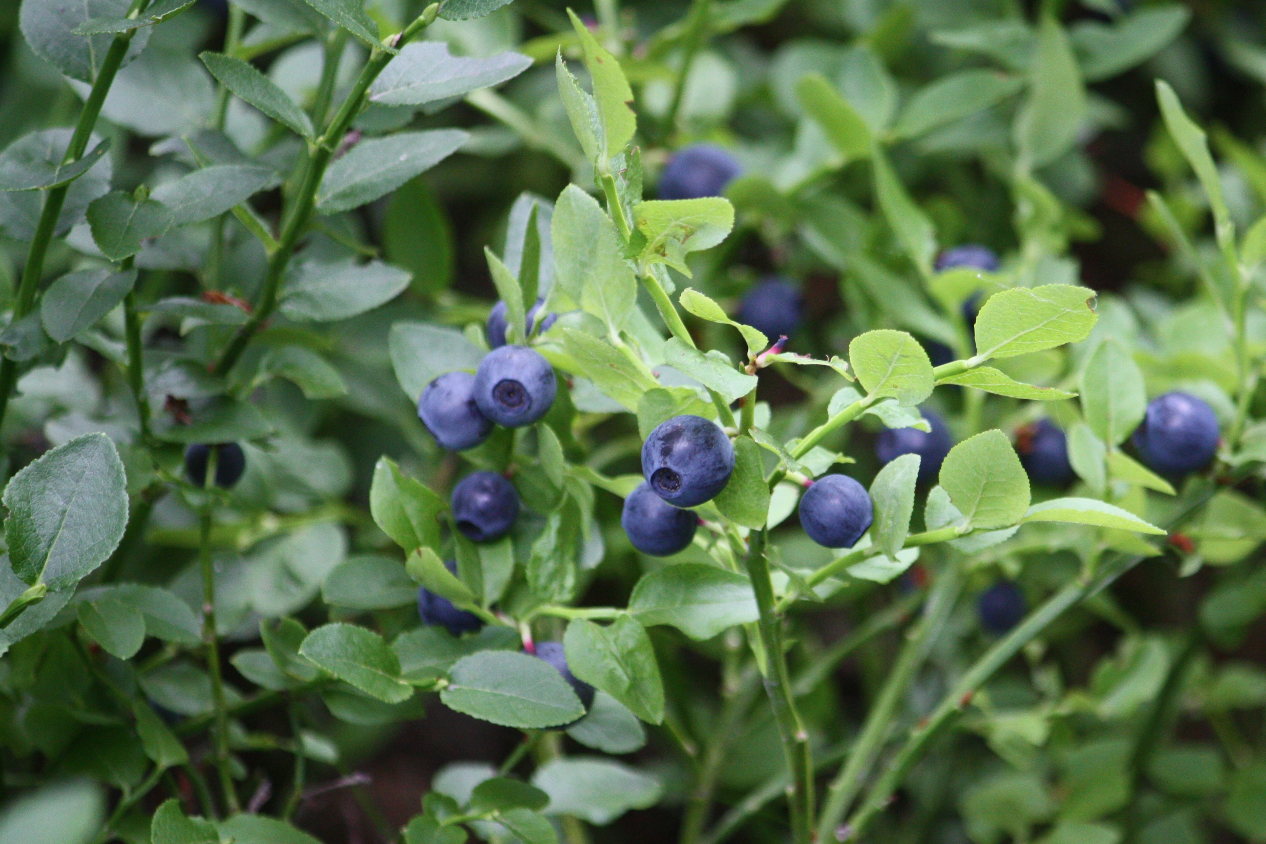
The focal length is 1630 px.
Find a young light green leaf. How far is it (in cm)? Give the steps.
Position in the image: (510, 691)
Edge pixels: (450, 679), (584, 707)
Apparent size = √((584 - 450)² + (707 - 679)²) = 137 px
Actual size ≈ 1.4 cm
Depth = focal length × actual size / apparent size = 1630 × 1.4 / 137 = 16.7 cm
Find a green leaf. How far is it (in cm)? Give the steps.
Position in the image: (441, 73)
Edge pixels: (370, 86), (531, 62)
Apparent size = √((531 - 370)² + (86 - 62)²) = 163 px
Actual size ≈ 1.7 cm
Depth = focal length × actual size / apparent size = 1630 × 1.7 / 163 = 17.0 cm
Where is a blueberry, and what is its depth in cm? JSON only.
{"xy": [688, 461], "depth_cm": 14.9}
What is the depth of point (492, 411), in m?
0.169
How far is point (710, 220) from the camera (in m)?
0.150
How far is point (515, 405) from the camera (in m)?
0.168
